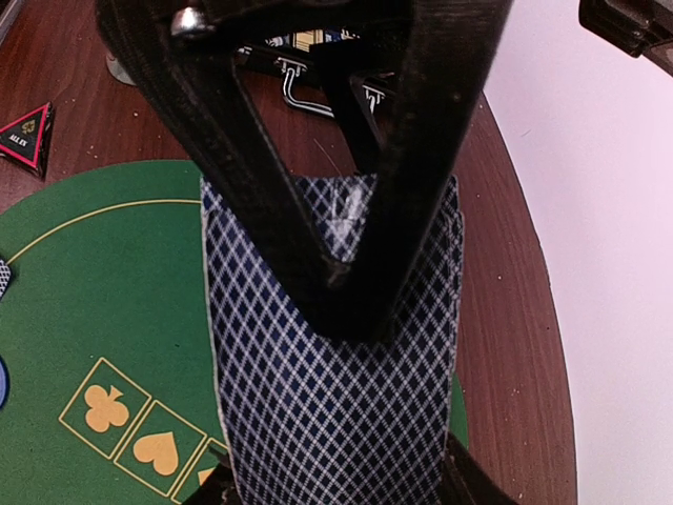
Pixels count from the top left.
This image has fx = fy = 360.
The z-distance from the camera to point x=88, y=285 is 20.0 centimetres.
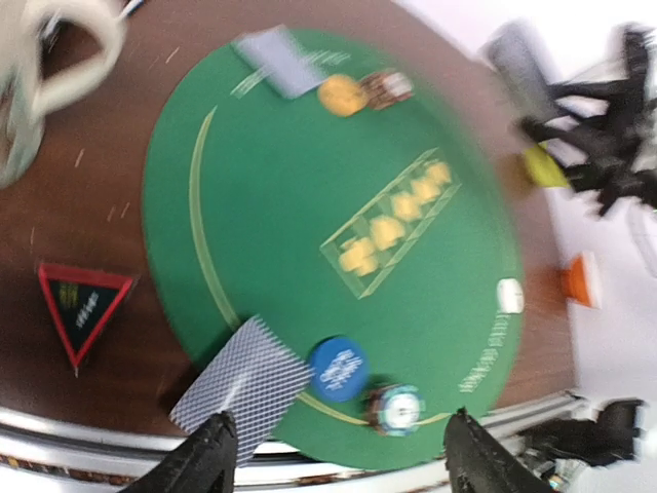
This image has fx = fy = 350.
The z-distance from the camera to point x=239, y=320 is 21.7 centimetres.
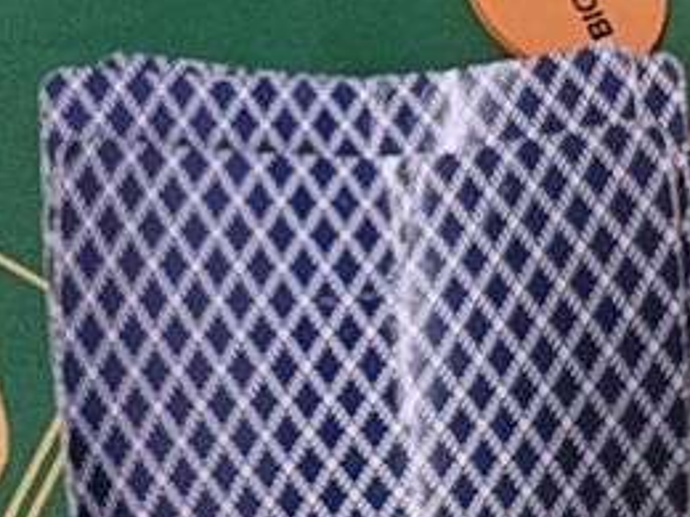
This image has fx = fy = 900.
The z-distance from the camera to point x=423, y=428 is 7.3 centimetres.
